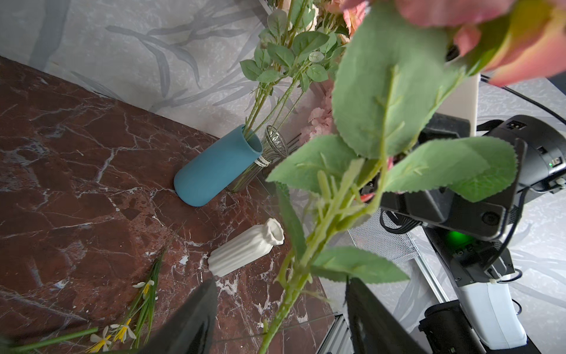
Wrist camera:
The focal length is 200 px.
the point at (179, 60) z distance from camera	0.476m.
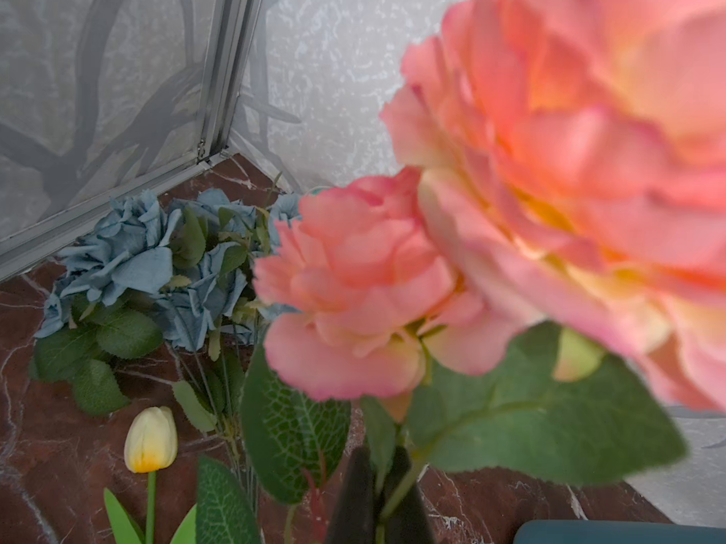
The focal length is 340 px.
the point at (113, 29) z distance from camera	0.319m.
